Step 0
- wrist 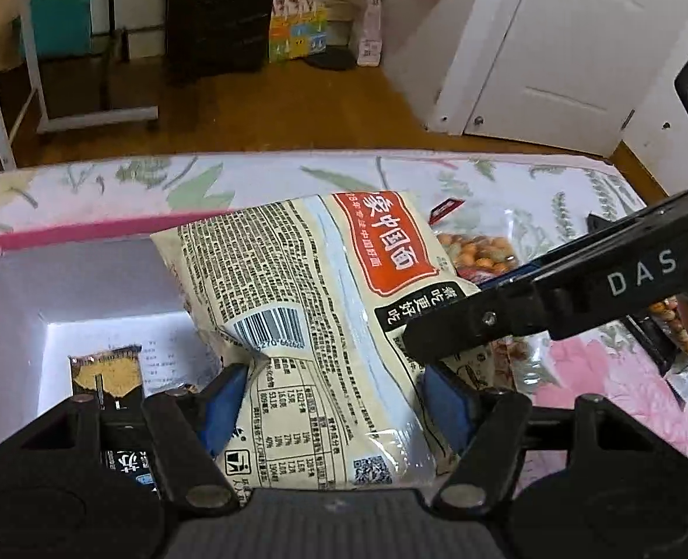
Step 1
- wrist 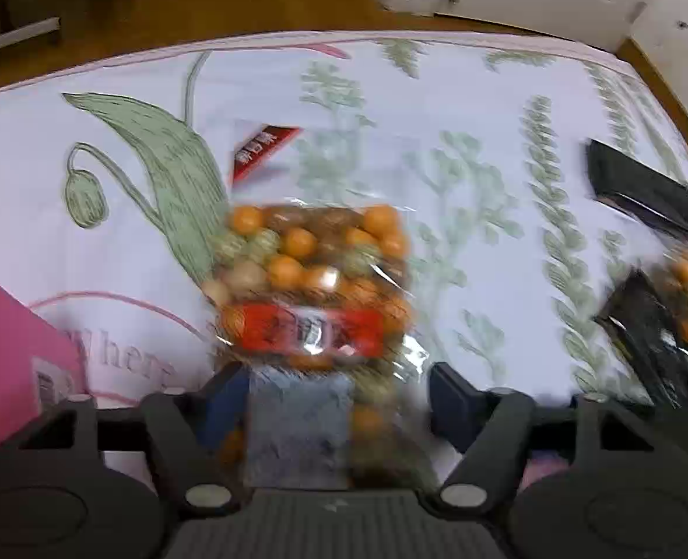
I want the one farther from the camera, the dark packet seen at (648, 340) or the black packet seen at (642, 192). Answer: the black packet
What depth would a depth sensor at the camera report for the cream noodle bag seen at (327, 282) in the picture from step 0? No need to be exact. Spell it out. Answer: seventeen centimetres
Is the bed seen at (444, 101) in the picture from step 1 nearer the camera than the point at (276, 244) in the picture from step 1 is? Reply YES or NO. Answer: NO
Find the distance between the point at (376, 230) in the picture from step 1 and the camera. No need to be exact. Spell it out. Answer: nineteen centimetres
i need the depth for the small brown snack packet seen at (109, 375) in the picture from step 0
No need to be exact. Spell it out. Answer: twenty-eight centimetres
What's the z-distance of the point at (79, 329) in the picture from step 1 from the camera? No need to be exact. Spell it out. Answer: eighteen centimetres
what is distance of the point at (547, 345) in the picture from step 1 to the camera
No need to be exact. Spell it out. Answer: twenty-two centimetres
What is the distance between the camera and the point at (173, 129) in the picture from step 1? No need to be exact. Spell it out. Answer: twenty-three centimetres
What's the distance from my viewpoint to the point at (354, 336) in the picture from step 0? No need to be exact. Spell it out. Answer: fifteen centimetres
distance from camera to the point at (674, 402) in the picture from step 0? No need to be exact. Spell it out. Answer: thirty-seven centimetres
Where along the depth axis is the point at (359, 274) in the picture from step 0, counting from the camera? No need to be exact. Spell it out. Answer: seventeen centimetres
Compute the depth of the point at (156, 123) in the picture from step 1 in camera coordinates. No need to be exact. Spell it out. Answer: twenty-three centimetres
